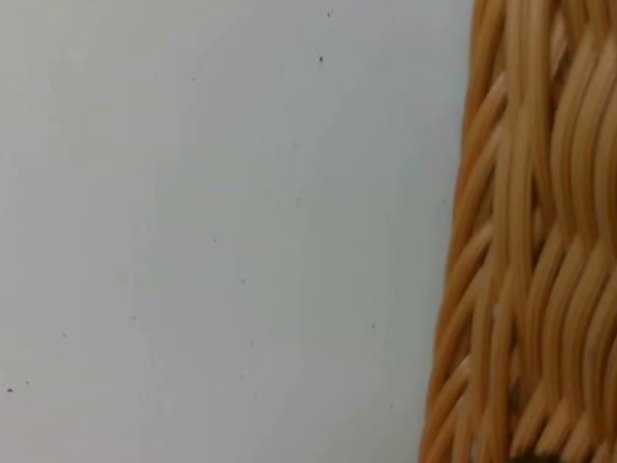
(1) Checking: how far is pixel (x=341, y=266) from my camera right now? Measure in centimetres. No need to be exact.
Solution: Approximately 25cm.
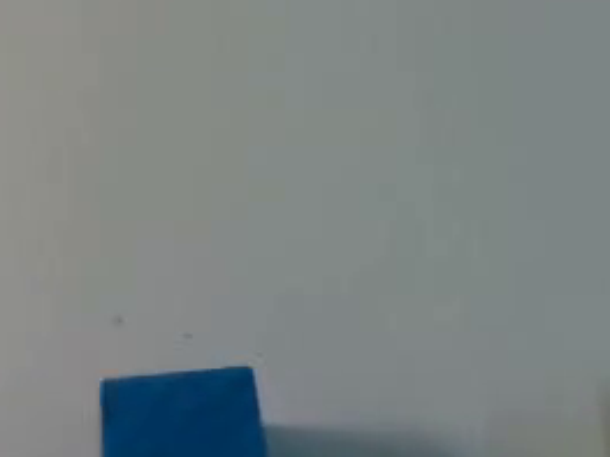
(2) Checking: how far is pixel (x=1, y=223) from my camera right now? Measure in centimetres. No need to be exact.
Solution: Approximately 54cm.
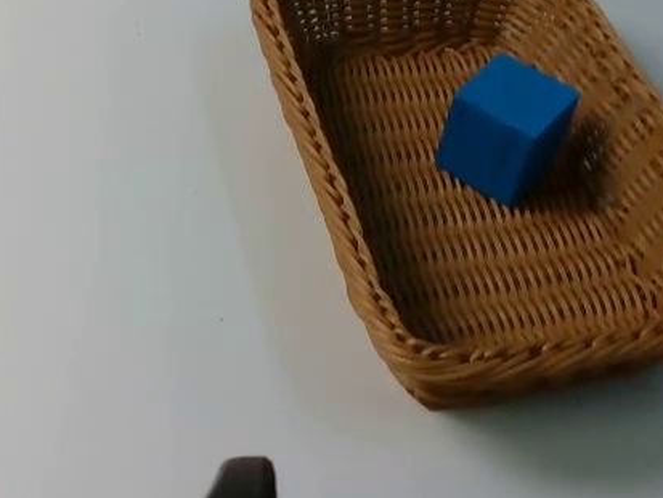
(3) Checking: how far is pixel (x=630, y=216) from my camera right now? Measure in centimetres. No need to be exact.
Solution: Approximately 53cm.
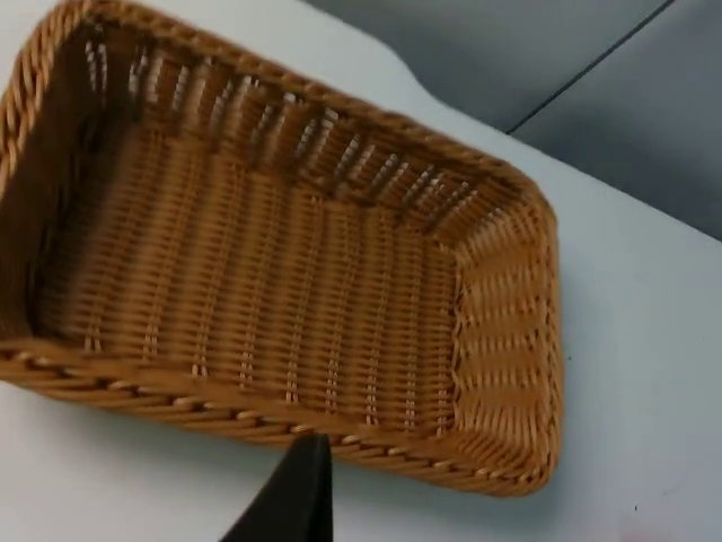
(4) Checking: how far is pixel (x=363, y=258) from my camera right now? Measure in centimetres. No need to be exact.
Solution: Approximately 42cm.
